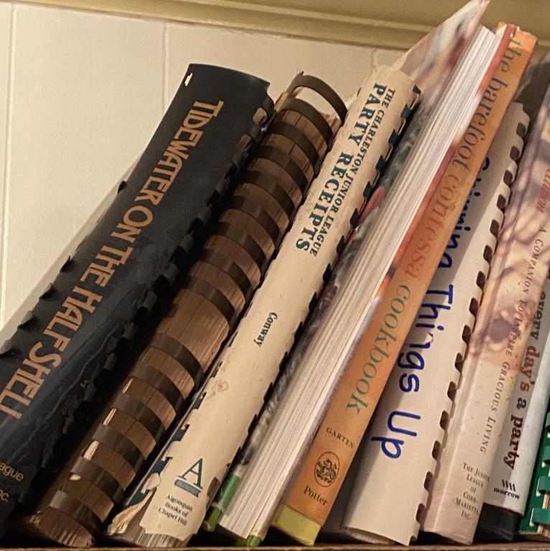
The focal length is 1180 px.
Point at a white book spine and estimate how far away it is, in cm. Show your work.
Position in the image: (271, 317)
Endpoints: (156, 532), (400, 73)
Size in the image = sqrt((400 - 156)^2 + (532 - 73)^2) = 520 px
Real size: about 23.8 cm
Depth = focal length * real size / size in the image = 1180 * 23.8 / 520 = 54.0 cm
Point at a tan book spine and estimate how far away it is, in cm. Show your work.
Position in the image: (395, 313)
Endpoints: (291, 535), (524, 36)
Size in the image = sqrt((524 - 291)^2 + (535 - 36)^2) = 551 px
Real size: about 26.0 cm
Depth = focal length * real size / size in the image = 1180 * 26.0 / 551 = 55.7 cm
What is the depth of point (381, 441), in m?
0.555
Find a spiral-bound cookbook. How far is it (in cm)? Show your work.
Position in the image: (428, 365)
Endpoints: (367, 537), (518, 107)
Size in the image = sqrt((518 - 367)^2 + (537 - 107)^2) = 456 px
Real size: about 21.8 cm
Depth = focal length * real size / size in the image = 1180 * 21.8 / 456 = 56.4 cm
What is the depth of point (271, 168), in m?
0.573
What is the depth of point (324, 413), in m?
0.536
